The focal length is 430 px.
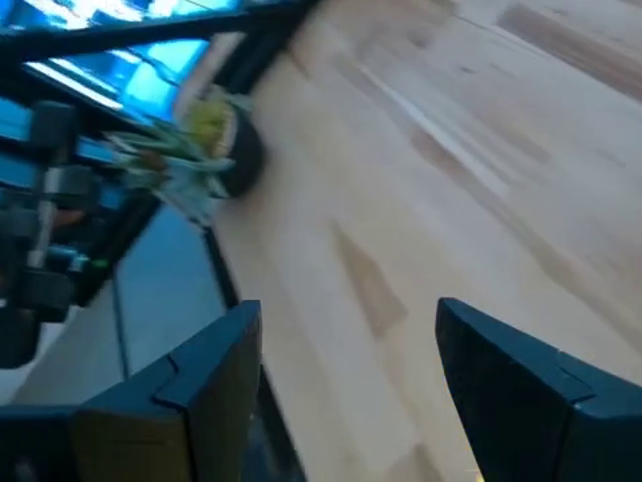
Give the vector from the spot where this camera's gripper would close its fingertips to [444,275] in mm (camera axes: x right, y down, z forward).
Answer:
(75, 4, 183)

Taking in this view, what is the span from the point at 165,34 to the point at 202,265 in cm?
25.0

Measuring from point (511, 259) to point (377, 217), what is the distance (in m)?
0.109

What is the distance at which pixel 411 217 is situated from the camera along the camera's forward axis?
0.323 metres

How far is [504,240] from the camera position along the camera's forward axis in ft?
0.895

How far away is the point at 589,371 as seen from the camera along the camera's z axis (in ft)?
0.224

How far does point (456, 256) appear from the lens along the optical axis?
29.1 centimetres

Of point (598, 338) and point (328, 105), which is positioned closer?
point (598, 338)

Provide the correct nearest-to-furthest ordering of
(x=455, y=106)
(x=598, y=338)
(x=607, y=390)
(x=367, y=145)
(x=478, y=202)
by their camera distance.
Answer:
(x=607, y=390), (x=598, y=338), (x=478, y=202), (x=455, y=106), (x=367, y=145)

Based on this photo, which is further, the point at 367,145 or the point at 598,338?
the point at 367,145

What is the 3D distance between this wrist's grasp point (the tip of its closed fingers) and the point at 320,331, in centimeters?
24.2

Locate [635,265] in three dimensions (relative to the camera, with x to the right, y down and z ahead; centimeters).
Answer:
(16.2, 1.3, 22.5)

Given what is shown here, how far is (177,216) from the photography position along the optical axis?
55.6 centimetres

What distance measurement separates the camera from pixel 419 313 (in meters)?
0.295

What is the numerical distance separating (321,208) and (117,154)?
0.234 meters

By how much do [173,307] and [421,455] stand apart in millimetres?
333

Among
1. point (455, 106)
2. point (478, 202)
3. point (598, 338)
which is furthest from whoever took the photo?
point (455, 106)

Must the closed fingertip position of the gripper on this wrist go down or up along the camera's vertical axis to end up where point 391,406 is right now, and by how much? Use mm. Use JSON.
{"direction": "down", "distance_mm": 91}

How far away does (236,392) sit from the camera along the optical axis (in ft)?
0.263

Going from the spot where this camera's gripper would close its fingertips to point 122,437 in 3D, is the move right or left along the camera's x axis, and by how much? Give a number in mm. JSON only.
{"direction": "left", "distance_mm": 28}

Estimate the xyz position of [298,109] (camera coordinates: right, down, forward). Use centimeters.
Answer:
(-2.3, -13.8, 45.4)

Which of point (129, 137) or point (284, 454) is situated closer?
point (284, 454)

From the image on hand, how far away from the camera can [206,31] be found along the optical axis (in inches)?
18.27

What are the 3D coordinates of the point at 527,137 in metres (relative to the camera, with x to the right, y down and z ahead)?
(0.134, -0.067, 0.284)

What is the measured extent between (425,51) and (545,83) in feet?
0.365

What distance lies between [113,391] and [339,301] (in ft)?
0.936

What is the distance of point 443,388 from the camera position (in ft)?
0.881
